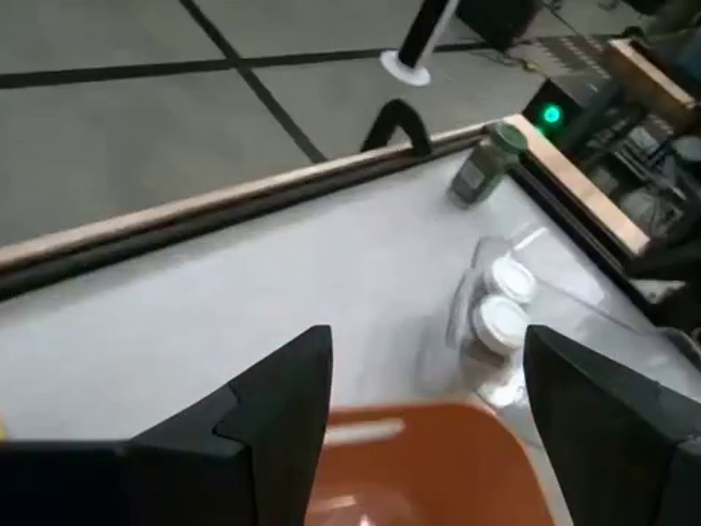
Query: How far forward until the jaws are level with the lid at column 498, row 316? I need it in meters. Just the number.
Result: 0.225
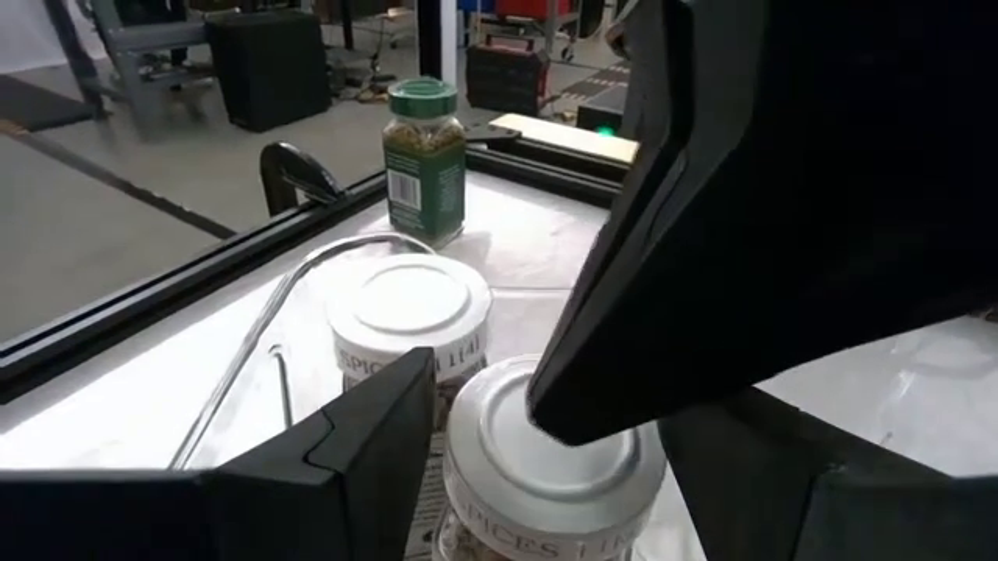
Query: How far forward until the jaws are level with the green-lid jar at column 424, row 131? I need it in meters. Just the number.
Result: 0.237
